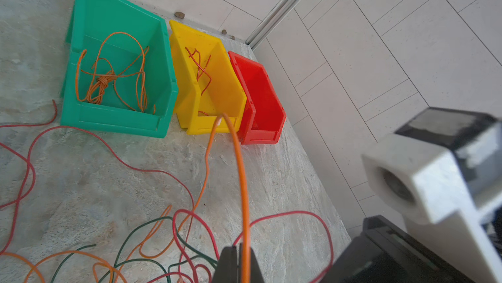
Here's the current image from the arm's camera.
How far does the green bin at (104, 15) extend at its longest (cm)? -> Roughly 18.1 centimeters.
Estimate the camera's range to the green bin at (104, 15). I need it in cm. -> 31.9 centimeters, roughly.
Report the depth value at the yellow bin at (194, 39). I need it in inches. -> 16.2 inches or so.
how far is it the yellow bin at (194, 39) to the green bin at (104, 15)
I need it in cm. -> My estimate is 14.5 centimeters.
